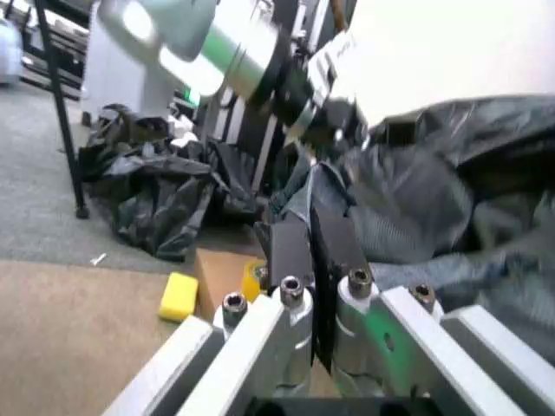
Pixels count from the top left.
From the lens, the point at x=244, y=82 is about 26.0 centimetres away.
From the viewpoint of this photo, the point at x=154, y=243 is 73.4 centimetres away.
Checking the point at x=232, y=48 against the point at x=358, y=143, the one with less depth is the point at x=232, y=48.
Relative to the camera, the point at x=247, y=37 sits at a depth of 24.7 centimetres.
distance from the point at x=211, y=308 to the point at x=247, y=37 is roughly 43.8 centimetres
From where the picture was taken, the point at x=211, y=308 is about 57.9 centimetres away.
